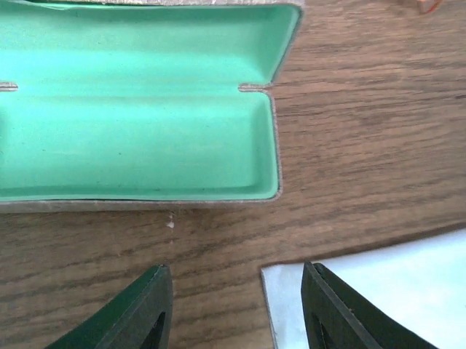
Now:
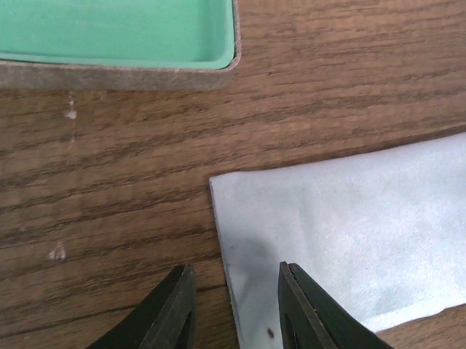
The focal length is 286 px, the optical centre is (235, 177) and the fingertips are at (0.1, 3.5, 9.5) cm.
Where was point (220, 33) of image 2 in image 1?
[268, 171]
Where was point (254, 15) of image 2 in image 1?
[290, 148]
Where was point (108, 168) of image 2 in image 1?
[194, 261]
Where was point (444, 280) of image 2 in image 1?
out of view
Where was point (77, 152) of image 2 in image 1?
[174, 250]
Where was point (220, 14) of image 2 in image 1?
[267, 157]
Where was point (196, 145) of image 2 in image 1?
[251, 244]
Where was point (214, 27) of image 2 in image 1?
[263, 165]
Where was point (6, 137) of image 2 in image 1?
[131, 241]
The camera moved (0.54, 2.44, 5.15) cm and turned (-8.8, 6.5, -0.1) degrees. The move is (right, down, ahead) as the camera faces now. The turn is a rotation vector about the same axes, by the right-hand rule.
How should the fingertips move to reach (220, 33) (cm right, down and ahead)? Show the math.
Match in image 1: (268, 171)
Lens distortion: small
Corrected for the turn = (268, 171) rotated by (8.8, -6.5, 0.1) degrees = (236, 127)
Shift in y = 127 - 33 = 94 px
Pixels from centre = 127 - 177 = -50 px
Depth = (focal length * move down - pixels from centre * move ahead) / shift = (286 * 2.44 - (-50) * 5.15) / 94 = (697.84 - (-257.5)) / 94 = 955.34 / 94 = 10.2 cm
Right of the camera = (x - centre x) * depth / focal length = (220 - 235) * 10.2 / 286 = -0.5 cm
Down from the camera = (y - centre y) * depth / focal length = (33 - 177) * 10.2 / 286 = -5.1 cm
From the fingertips = (right, down, depth) - fingertips = (-0.5, -5.1, 10.2) - (0.1, 3.5, 9.5) = (-0.6, -8.6, 0.7) cm
Is that point where the fingertips would close? no
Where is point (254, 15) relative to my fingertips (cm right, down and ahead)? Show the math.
Match in image 1: (290, 148)
Lens distortion: small
Corrected for the turn = (290, 148) rotated by (8.8, -6.5, 0.1) degrees = (258, 103)
Shift in y = 103 - 15 = 88 px
Pixels from centre = 103 - 177 = -74 px
Depth = (focal length * move down - pixels from centre * move ahead) / shift = (286 * 2.44 - (-74) * 5.15) / 88 = (697.84 - (-381.1)) / 88 = 1078.94 / 88 = 12.3 cm
Right of the camera = (x - centre x) * depth / focal length = (254 - 235) * 12.3 / 286 = 0.8 cm
Down from the camera = (y - centre y) * depth / focal length = (15 - 177) * 12.3 / 286 = -7.0 cm
From the fingertips = (right, down, depth) - fingertips = (0.8, -7.0, 12.3) - (0.1, 3.5, 9.5) = (0.7, -10.5, 2.8) cm
Is that point where the fingertips would close? no
